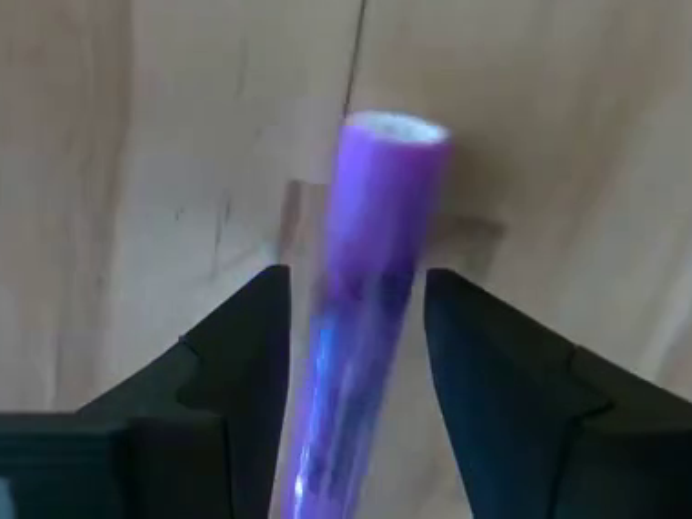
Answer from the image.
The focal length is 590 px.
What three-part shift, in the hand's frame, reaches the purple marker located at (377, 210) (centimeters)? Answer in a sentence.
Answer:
Reaching the purple marker located at (377, 210) means the fingers travel 0.1 cm right, 1.7 cm up and 0.2 cm forward.
